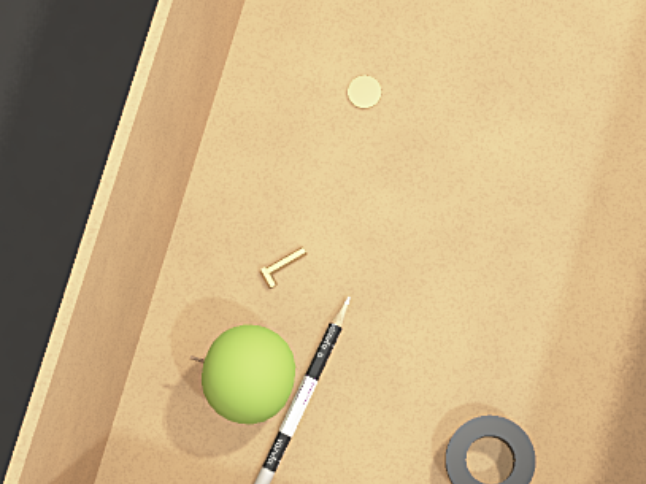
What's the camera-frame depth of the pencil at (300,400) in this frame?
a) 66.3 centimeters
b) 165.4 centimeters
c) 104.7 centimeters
c)

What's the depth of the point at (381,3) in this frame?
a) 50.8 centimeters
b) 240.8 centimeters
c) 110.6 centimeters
c)

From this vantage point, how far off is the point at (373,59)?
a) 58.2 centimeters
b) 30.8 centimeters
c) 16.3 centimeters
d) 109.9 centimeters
d)

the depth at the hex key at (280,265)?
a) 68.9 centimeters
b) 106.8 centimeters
b)

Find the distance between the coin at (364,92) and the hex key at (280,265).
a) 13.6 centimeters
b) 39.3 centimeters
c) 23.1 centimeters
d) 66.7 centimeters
a)

